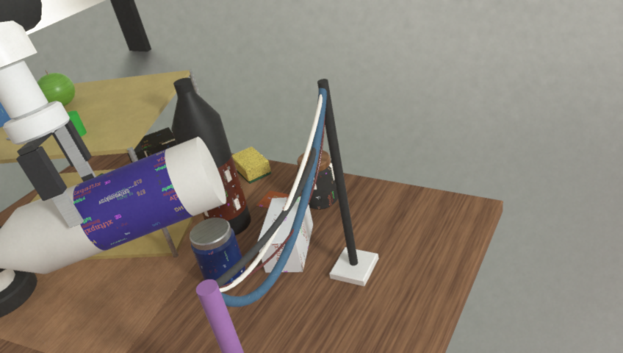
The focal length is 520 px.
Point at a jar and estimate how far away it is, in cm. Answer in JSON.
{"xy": [215, 248], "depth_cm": 85.0}
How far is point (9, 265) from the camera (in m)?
0.62
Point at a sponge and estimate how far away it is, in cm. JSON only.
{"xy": [251, 165], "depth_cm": 114.7}
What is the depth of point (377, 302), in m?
0.81
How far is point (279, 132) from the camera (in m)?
2.66
